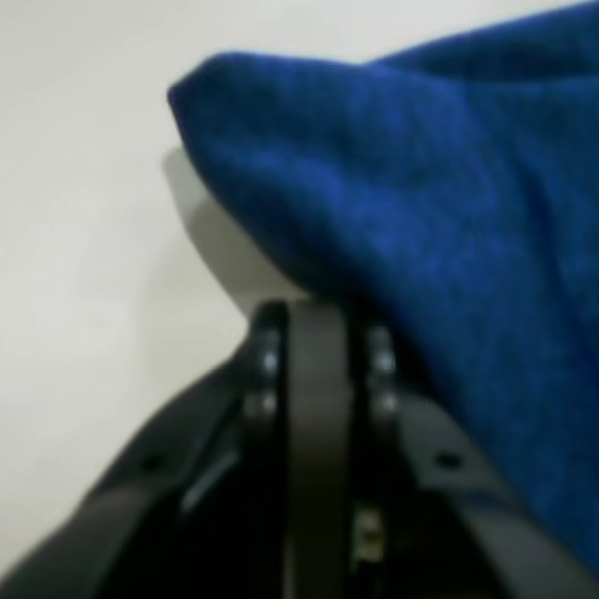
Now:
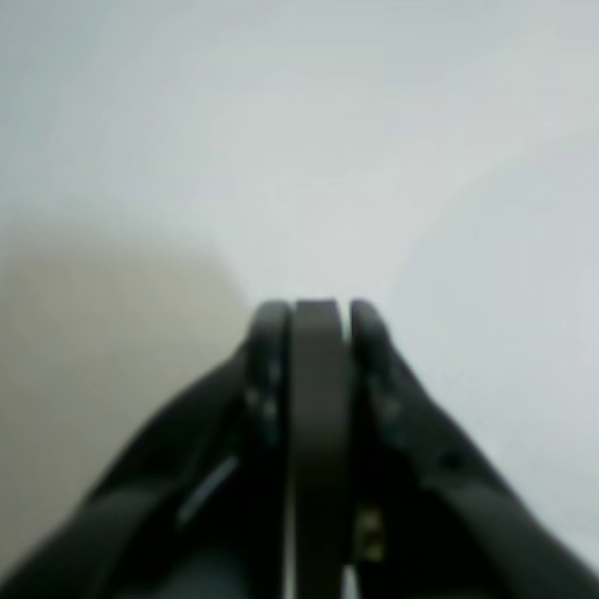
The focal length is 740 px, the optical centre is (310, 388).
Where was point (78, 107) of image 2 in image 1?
out of view
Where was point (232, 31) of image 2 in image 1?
out of view
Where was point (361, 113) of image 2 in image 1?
out of view
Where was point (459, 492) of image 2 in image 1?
on the gripper
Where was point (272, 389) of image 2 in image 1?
on the gripper
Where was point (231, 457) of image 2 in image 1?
on the gripper
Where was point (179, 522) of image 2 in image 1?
on the gripper
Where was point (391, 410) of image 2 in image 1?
on the gripper
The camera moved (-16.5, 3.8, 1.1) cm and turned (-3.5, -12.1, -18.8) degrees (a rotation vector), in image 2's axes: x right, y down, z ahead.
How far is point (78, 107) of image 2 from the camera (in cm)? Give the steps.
Match in image 1: out of view, so can't triangulate
Estimated depth ~ 15.1 cm
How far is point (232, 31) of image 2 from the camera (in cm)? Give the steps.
Match in image 1: out of view, so can't triangulate
Estimated depth ~ 14.6 cm
